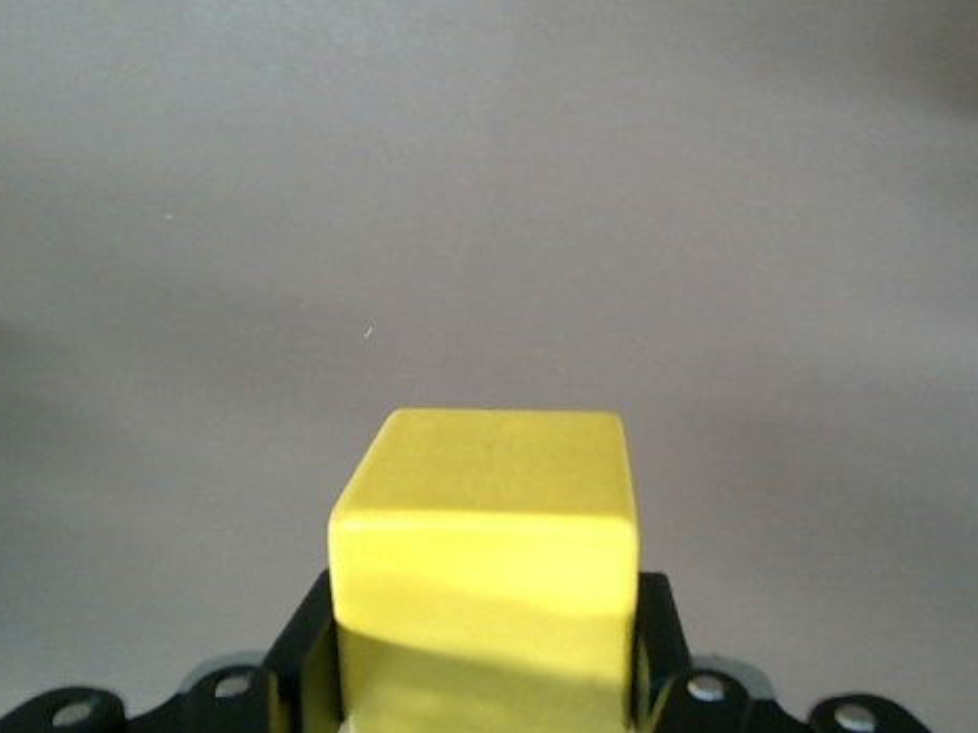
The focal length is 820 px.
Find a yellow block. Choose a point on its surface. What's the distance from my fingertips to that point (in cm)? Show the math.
Where the fingertips would meet: pixel (498, 617), depth ≈ 16.4 cm
Yellow block: pixel (484, 543), depth ≈ 13.1 cm
Ahead = object depth - fingertip depth = 13.1 - 16.4 = -3.3 cm
Right of the fingertips ≈ 0.0 cm
Down from the fingertips ≈ -2.4 cm
Total distance = sqrt(ahead^2 + right^2 + down^2) = sqrt((-3.3)^2 + 0.0^2 + (-2.4)^2) = 4.1 cm
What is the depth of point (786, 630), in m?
0.466
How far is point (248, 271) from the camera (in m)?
0.461
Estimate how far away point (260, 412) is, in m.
0.477
